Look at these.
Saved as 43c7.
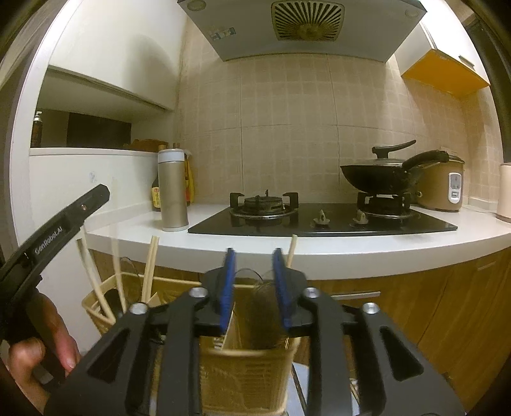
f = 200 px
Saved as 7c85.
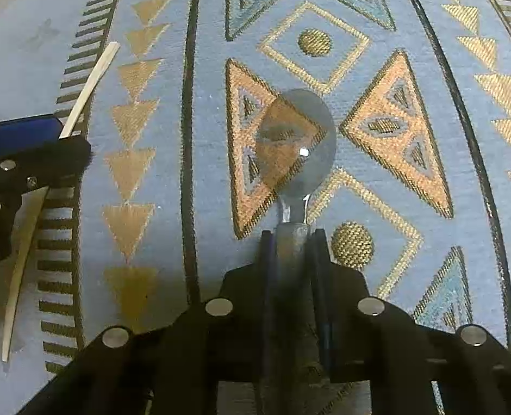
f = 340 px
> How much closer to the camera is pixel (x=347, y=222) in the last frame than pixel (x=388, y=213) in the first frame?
36.9 cm.
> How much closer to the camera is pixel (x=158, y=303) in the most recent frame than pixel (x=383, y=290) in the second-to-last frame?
17.2 cm.
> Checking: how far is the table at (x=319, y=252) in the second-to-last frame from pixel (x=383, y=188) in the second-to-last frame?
Roughly 37.1 cm.
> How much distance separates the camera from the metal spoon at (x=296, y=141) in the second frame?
Roughly 14.4 cm.
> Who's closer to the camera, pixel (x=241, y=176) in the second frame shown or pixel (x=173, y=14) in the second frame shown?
Pixel (x=241, y=176) in the second frame shown.
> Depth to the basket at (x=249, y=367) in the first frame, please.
Roughly 9.3 cm.
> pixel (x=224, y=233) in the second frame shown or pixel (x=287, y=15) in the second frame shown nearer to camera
Pixel (x=224, y=233) in the second frame shown.
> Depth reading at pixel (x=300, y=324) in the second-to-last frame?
Roughly 6.6 cm.
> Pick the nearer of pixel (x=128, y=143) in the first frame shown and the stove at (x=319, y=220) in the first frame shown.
The stove at (x=319, y=220) in the first frame shown.
